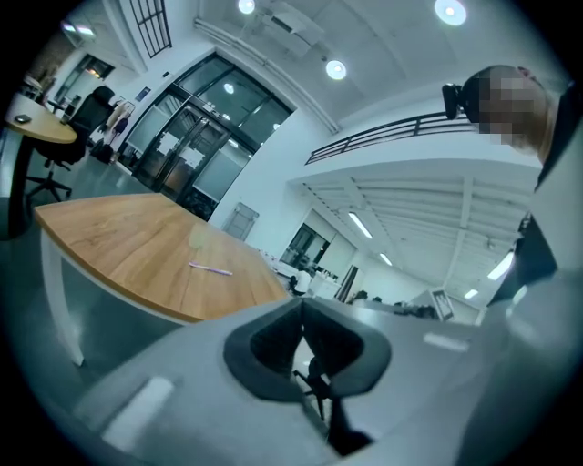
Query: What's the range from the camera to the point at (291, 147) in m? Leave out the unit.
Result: 3.06
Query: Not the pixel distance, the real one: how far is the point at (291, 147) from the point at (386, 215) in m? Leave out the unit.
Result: 2.64
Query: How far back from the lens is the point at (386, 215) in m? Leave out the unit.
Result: 2.29
